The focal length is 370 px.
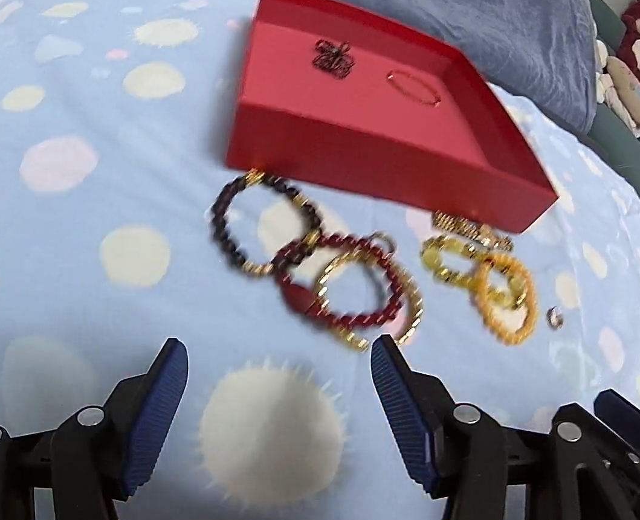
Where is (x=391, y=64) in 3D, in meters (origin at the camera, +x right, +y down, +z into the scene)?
(0.085, -0.217, 0.373)

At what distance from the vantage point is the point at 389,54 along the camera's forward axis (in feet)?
1.227

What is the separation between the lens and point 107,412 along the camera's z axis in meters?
0.071

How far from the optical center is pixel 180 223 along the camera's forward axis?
178 millimetres

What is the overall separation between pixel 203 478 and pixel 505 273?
230mm

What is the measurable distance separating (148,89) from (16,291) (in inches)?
6.70

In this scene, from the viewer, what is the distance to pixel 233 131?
7.22 inches

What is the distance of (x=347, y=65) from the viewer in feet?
1.038

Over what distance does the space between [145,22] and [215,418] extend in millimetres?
350

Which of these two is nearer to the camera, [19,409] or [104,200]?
[19,409]

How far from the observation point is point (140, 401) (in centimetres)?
7.7

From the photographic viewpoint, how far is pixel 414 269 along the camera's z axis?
8.56 inches

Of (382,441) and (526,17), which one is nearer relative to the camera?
(382,441)

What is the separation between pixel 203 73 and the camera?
25.2 centimetres

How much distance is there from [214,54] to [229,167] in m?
0.144

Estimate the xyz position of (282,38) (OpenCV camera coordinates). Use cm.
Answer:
(-3.2, -22.0, 32.3)

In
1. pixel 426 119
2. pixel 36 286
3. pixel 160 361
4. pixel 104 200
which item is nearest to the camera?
pixel 160 361
